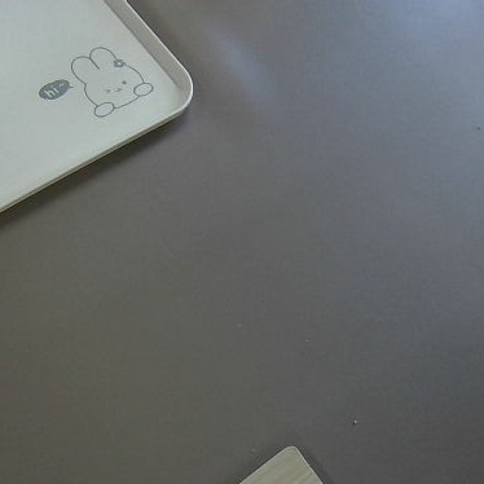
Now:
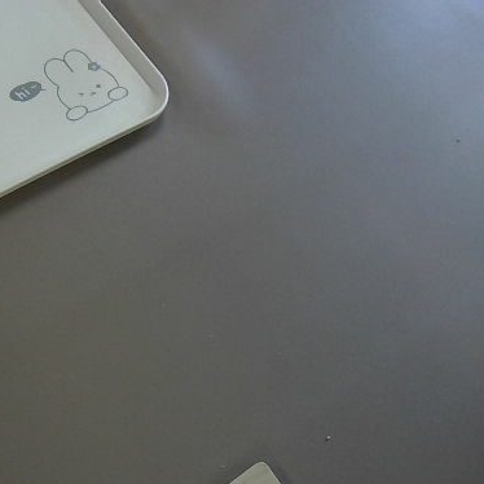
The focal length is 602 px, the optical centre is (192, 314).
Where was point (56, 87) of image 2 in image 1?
[83, 84]
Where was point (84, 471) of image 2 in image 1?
[121, 456]
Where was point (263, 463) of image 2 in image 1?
[293, 447]
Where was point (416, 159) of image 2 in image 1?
[437, 148]
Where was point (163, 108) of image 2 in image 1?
[188, 102]
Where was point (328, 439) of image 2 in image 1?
[355, 423]
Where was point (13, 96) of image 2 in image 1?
[42, 94]
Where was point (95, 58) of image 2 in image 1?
[120, 55]
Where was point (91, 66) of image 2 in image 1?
[116, 63]
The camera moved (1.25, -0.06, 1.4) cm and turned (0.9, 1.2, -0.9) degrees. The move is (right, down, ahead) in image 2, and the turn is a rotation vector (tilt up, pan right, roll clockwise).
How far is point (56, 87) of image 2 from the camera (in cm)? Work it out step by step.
In image 1: (83, 84)
Lens distortion: small
With the camera's turn undone = (83, 84) rotated by (-0.9, -1.2, 0.9) degrees = (74, 92)
Shift in x = 74 - 56 = 18 px
Pixels from centre = 74 - 192 = -118 px
Depth = (focal length * move right - pixels from centre * move ahead) / shift = (602 * 1.25 - (-118) * 1.4) / 18 = (752.5 - (-165.2)) / 18 = 917.7 / 18 = 51.0 cm
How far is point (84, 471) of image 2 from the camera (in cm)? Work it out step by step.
In image 1: (121, 456)
Lens distortion: small
With the camera's turn undone = (121, 456) rotated by (-0.9, -1.2, 0.9) degrees = (106, 465)
Shift in x = 106 - 84 = 22 px
Pixels from centre = 106 - 192 = -86 px
Depth = (focal length * move right - pixels from centre * move ahead) / shift = (602 * 1.25 - (-86) * 1.4) / 22 = (752.5 - (-120.4)) / 22 = 872.9 / 22 = 39.7 cm
